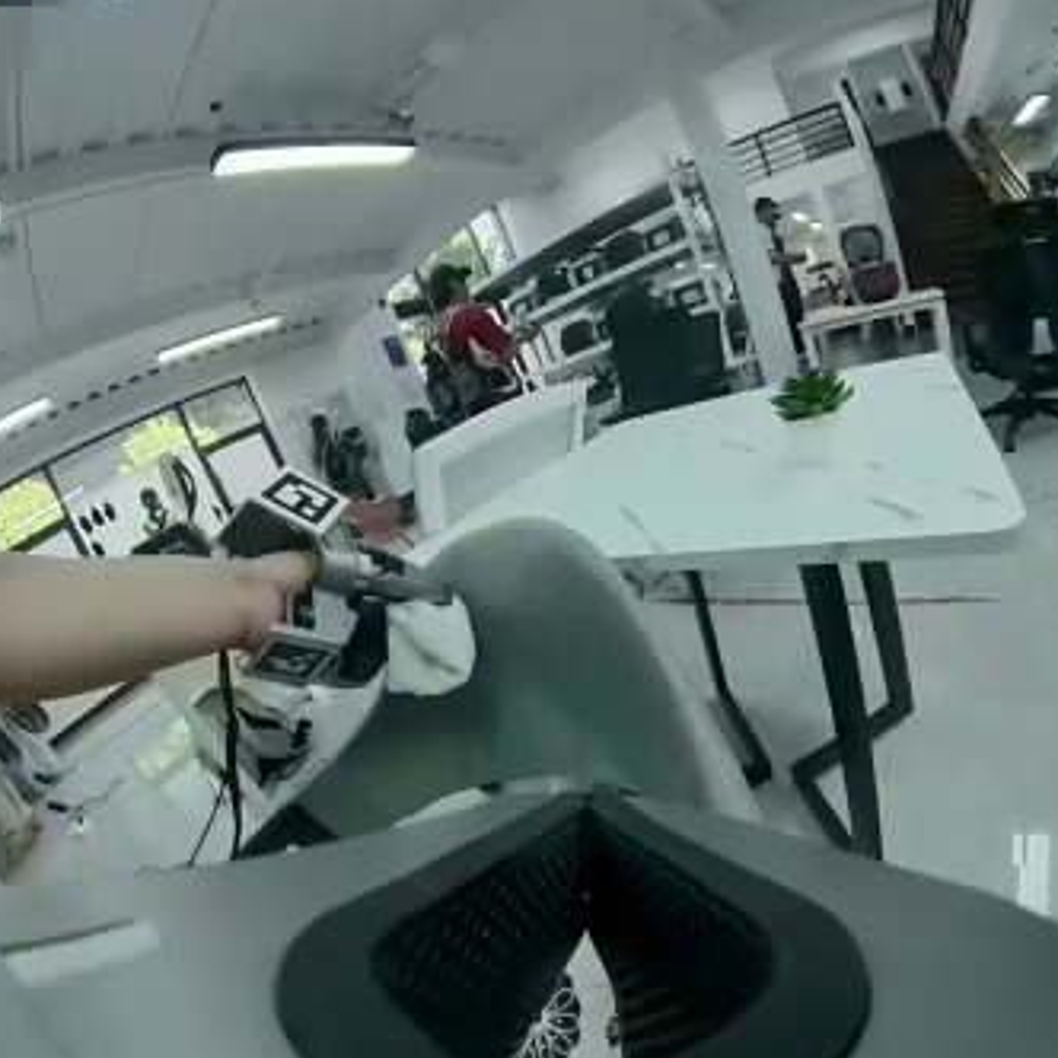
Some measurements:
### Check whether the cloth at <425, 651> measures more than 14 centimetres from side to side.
no

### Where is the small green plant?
The small green plant is on the white marble-patterned table.

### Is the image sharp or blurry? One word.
Blurry

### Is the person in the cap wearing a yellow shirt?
No, the person in the cap is wearing a red shirt.

